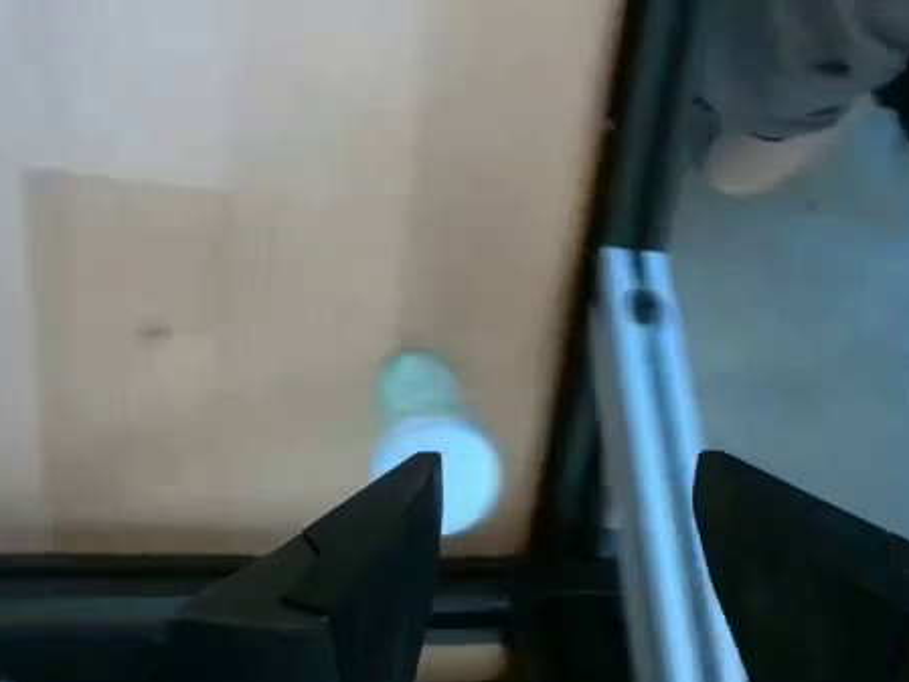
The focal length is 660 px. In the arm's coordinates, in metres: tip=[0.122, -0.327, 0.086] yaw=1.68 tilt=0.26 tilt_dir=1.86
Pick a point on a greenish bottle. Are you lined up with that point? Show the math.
Greenish bottle: at (428, 434)
Going straight down, the gripper lands at: (461, 345)
Offset right in the image: about -0.018 m
Offset up in the image: about -0.003 m
Image right, in the arm's axes = (cos(yaw), sin(yaw)) = (cos(1.68), sin(1.68)) = (-0.109, 0.994)
Image up, in the arm's axes = (-sin(yaw), cos(yaw)) = (-0.994, -0.109)
Move = offset right * image right + offset up * image up = -0.018 * (-0.109, 0.994) + (-0.003) * (-0.994, -0.109) = (0.005, -0.018) m
Target = tip + move = (0.122, -0.327) + (0.005, -0.018) = (0.127, -0.345) m
Length of the move = sqrt(0.005^2 + (-0.018)^2) = 0.019 m
Lined up (within 0.02 m)? 0.019 < 0.02, so yes
